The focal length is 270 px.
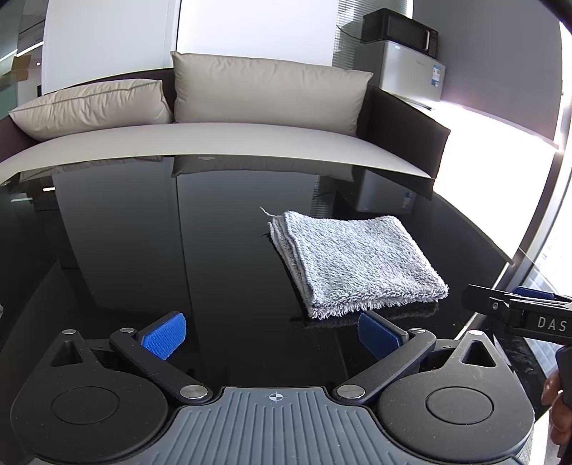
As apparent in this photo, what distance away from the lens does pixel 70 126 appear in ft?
3.03

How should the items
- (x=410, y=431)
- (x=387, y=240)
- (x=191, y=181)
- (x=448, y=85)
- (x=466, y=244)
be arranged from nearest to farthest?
(x=410, y=431), (x=387, y=240), (x=466, y=244), (x=191, y=181), (x=448, y=85)

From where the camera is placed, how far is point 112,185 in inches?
15.95

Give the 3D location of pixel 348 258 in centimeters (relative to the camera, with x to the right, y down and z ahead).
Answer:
(7.4, 0.7, 26.1)

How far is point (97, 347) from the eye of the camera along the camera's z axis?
82 millimetres

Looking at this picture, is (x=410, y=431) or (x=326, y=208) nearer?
(x=410, y=431)

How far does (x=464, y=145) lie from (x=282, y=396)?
1706mm

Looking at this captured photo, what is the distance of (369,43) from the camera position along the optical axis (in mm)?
1267

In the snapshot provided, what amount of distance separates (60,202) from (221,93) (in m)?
0.96

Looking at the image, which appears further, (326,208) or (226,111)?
(226,111)

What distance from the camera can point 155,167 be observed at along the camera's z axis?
1.573 ft

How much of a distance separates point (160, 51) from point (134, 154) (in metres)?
1.01

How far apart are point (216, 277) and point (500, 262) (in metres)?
0.42

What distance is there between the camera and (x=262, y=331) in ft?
0.66

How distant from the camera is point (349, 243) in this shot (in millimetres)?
284

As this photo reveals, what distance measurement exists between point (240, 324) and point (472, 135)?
5.301 feet

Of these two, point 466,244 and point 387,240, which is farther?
point 466,244

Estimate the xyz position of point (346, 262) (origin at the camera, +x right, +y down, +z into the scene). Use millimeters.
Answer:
(69, 11, 254)

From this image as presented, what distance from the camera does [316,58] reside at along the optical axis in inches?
48.91

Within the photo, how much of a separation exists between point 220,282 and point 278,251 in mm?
75

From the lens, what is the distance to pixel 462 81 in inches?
40.85

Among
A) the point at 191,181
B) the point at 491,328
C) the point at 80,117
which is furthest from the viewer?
the point at 80,117

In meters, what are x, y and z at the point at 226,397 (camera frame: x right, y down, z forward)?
(-0.012, 0.037, 0.060)
